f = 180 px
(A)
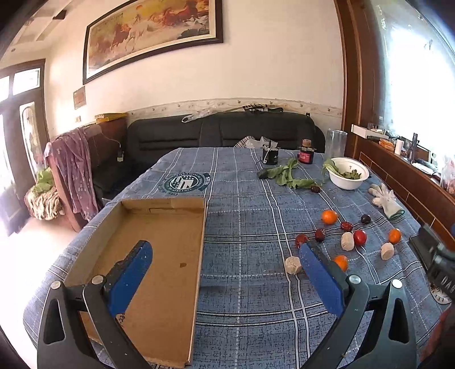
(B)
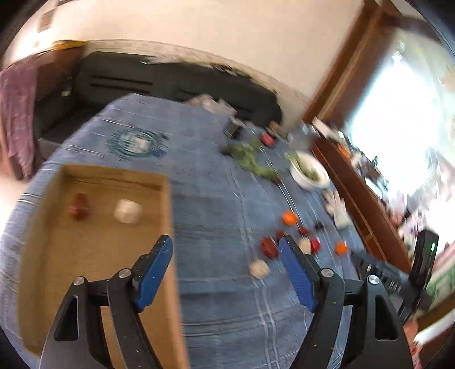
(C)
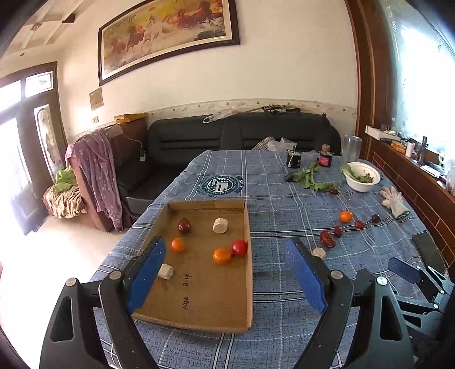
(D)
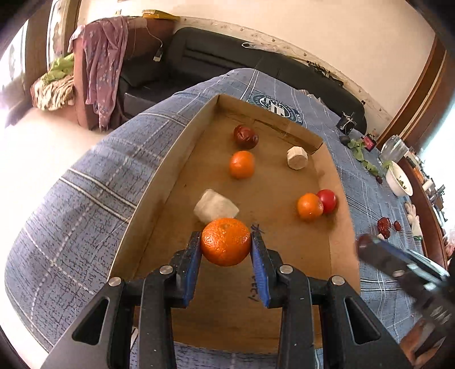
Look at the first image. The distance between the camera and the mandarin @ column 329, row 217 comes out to 12.3 inches.
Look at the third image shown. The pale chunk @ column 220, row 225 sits 14.6 inches from the camera.
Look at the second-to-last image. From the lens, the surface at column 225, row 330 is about 6.7 inches away.
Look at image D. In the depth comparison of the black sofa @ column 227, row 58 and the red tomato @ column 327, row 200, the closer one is the red tomato.
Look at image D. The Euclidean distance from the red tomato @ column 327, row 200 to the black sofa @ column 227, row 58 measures 53.0 inches.
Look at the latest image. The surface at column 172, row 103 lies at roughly 9.8 inches from the camera.
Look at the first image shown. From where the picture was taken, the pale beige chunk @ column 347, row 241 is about 9.8 inches away.
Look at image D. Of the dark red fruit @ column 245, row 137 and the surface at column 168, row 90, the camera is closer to the dark red fruit @ column 245, row 137.
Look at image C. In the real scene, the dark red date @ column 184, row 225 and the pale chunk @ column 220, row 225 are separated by 3.1 inches, point to point.
